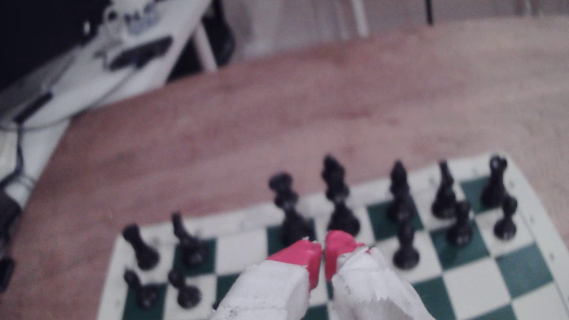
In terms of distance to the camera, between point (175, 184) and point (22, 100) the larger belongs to point (22, 100).
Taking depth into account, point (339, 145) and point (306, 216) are 8.5 cm apart.
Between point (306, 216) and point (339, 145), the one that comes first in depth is point (306, 216).
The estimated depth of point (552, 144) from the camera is 29.3 cm.
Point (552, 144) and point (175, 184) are 35.2 cm apart.
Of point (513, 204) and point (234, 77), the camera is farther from point (234, 77).
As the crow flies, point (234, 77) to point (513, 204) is 39.4 cm.
